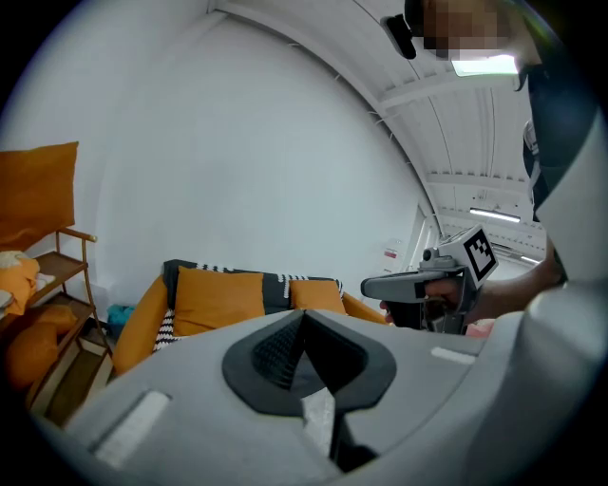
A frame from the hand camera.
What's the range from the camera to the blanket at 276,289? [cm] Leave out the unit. 109.1
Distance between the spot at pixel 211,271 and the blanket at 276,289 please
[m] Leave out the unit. 0.508
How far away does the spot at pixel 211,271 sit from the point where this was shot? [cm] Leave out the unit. 78.7
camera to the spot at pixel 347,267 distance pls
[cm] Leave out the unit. 164.4
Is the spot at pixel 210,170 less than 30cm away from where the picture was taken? no
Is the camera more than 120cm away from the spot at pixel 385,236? yes
